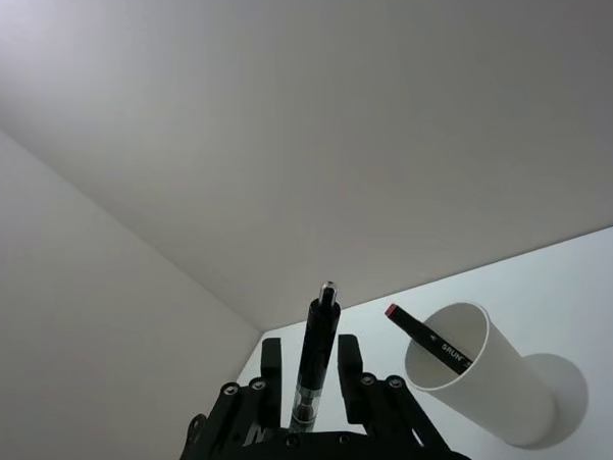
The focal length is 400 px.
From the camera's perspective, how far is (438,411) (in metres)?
0.458

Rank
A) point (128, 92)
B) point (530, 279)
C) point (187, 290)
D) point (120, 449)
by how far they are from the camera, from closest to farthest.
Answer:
point (530, 279)
point (128, 92)
point (120, 449)
point (187, 290)

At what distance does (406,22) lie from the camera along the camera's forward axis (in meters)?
0.383

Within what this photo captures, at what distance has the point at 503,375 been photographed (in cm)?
31.2

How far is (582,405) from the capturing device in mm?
341

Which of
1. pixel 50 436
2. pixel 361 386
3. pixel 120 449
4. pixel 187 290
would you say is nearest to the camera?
pixel 361 386

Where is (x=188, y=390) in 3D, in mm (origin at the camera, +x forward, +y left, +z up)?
(923, 275, -373)

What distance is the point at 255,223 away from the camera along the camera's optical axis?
0.734 metres

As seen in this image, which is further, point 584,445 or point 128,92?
point 128,92

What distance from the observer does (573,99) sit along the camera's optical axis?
36.8 cm

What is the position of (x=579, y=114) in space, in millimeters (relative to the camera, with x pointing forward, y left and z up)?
(375, -254, 107)

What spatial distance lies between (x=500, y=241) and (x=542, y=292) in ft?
0.296

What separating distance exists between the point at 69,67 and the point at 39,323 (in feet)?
1.681

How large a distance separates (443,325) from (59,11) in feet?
2.137

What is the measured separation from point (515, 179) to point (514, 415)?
252mm

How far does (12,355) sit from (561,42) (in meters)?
0.984

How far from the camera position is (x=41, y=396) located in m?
0.771

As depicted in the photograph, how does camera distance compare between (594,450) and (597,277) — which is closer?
(594,450)

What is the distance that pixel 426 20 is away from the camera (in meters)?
0.374

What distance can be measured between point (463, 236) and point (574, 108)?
21.5cm

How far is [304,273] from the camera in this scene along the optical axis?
0.786 meters

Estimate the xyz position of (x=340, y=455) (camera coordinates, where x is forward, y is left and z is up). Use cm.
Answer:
(10.4, -0.9, -5.9)
